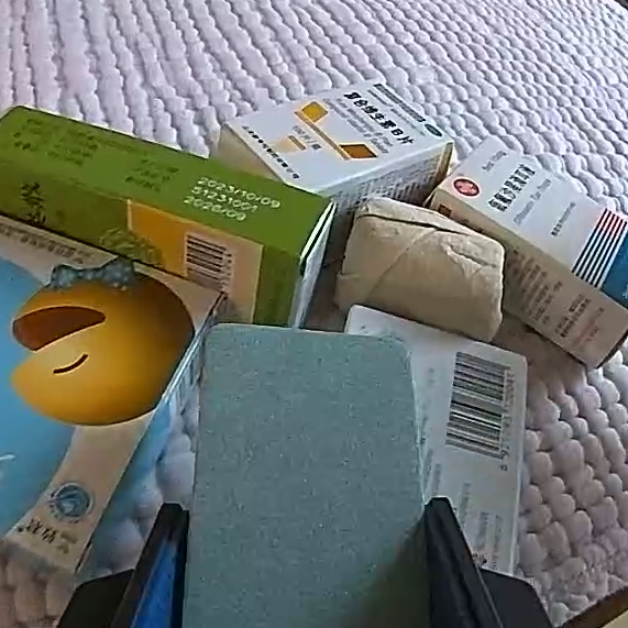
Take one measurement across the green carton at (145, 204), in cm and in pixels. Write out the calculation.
Actual size ≈ 2.9 cm
Edge pixels: (129, 257), (165, 146)
Size in the image = √((165 - 129)² + (257 - 146)²) = 117 px
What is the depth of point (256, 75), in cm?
30.3
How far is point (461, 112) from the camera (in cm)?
31.1
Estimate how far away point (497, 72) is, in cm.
33.9
